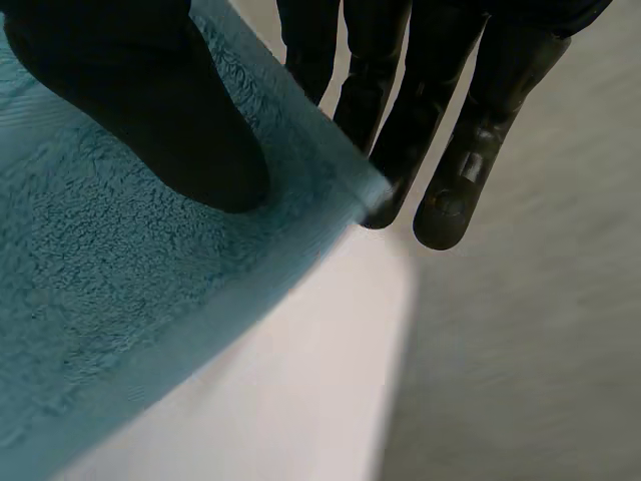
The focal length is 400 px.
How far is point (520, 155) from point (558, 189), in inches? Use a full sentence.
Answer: Taking depth into account, point (520, 155) and point (558, 189) are 2.8 inches apart.
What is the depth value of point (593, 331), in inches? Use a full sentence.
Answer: Along the camera's viewing axis, point (593, 331) is 23.5 inches out.
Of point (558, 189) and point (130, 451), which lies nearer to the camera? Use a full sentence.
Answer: Of point (558, 189) and point (130, 451), the shallower in depth is point (130, 451).
